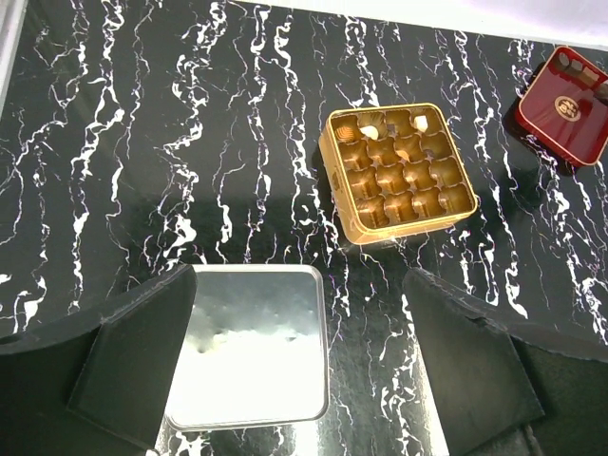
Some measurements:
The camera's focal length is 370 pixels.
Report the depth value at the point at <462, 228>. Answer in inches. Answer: 22.0 inches.
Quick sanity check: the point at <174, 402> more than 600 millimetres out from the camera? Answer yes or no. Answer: No.
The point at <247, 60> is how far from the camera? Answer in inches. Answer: 22.9 inches.
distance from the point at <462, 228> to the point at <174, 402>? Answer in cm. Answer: 45.5 centimetres.
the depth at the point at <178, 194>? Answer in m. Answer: 0.488 metres.
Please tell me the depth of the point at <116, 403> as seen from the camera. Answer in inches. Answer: 3.5 inches.
